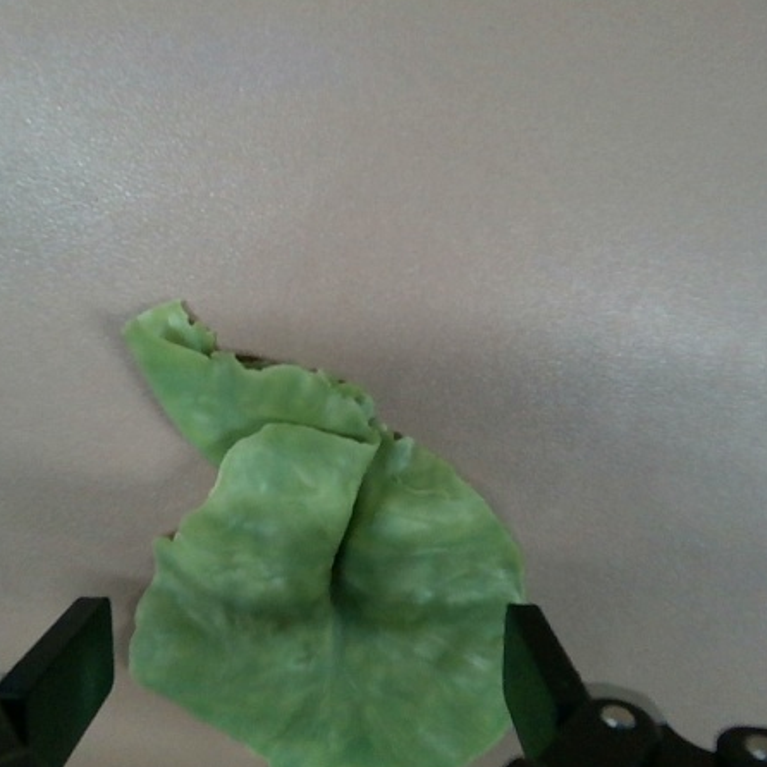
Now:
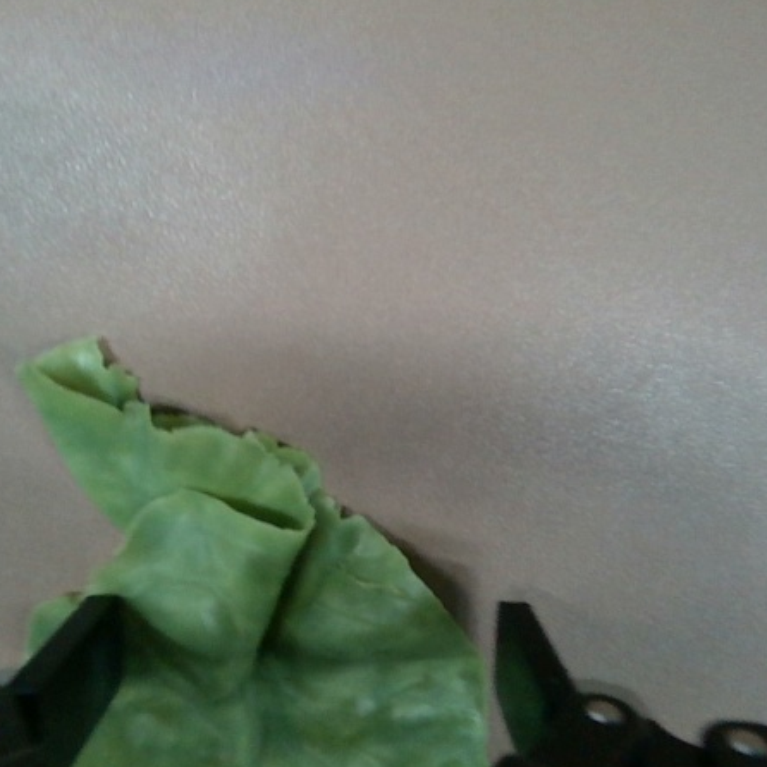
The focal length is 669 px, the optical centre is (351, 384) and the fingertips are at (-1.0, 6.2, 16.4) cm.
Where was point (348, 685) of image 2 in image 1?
[408, 579]
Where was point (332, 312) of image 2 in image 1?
[370, 266]
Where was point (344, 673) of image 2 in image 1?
[405, 569]
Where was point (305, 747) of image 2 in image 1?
[380, 631]
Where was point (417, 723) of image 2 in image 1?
[467, 605]
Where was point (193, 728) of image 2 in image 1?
[285, 623]
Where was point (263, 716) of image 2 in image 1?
[341, 610]
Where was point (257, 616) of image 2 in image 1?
[337, 524]
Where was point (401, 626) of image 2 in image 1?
[452, 522]
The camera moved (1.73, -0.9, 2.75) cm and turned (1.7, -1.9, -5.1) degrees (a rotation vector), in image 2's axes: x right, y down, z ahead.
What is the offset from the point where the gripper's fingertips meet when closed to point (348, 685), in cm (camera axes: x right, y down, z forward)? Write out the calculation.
In image 1: (408, 579)
Lens distortion: small
Without the rotation = (408, 579) rotated by (-1.7, 1.9, 5.1) degrees = (412, 607)
Parallax in y = 607 − 685 = -78 px
Pixels from centre = 607 − 384 = 223 px
Depth = (focal length × move down − pixels from centre × move ahead) ÷ parallax = (669 × (-0.9) − 223 × 2.75) ÷ (-78) = (-602.1 − 613.25) ÷ (-78) = -1215.35 ÷ (-78) = 15.6 cm
Right of the camera = (x − centre x) × depth ÷ focal length = (348 − 351) × 15.6 ÷ 669 = -0.1 cm
Down from the camera = (y − centre y) × depth ÷ focal length = (685 − 384) × 15.6 ÷ 669 = 7.0 cm
From the fingertips = (right, down, depth) − fingertips = (-0.1, 7.0, 15.6) − (-1.0, 6.2, 16.4) = (0.9, 0.8, -0.8) cm
Would the fingertips close on that exact spot? yes
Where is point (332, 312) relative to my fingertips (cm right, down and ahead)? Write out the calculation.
In image 1: (370, 266)
Lens distortion: small
Without the rotation = (370, 266) rotated by (-1.7, 1.9, 5.1) degrees = (402, 289)
Parallax in x = 402 − 332 = 70 px
Pixels from centre = 402 − 351 = 51 px
Depth = (focal length × move right − pixels from centre × move ahead) ÷ parallax = (669 × 1.73 − 51 × 2.75) ÷ 70 = (1157.37 − 140.25) ÷ 70 = 1017.12 ÷ 70 = 14.5 cm
Right of the camera = (x − centre x) × depth ÷ focal length = (332 − 351) × 14.5 ÷ 669 = -0.4 cm
Down from the camera = (y − centre y) × depth ÷ focal length = (312 − 384) × 14.5 ÷ 669 = -1.6 cm
From the fingertips = (right, down, depth) − fingertips = (-0.4, -1.6, 14.5) − (-1.0, 6.2, 16.4) = (0.6, -7.8, -1.9) cm
Would the fingertips close on that exact spot? no
